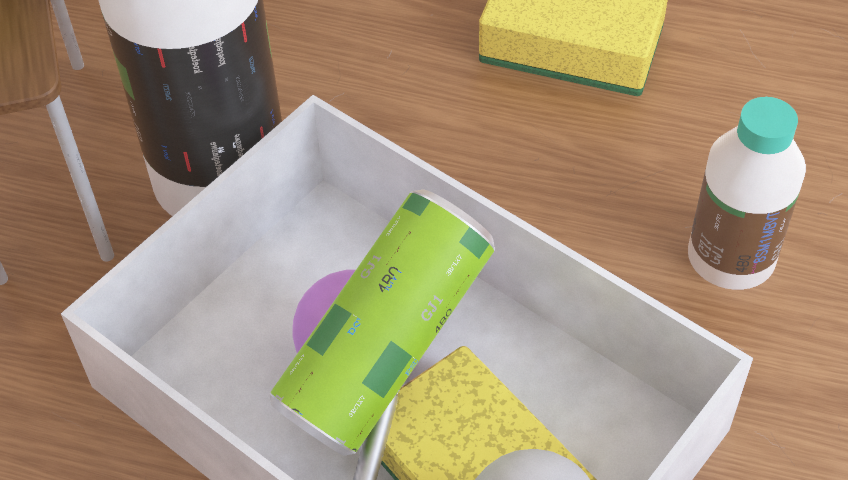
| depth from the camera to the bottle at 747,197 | 28.6 in |
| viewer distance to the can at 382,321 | 25.7 in |
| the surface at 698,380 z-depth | 28.1 in |
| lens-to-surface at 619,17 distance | 34.6 in |
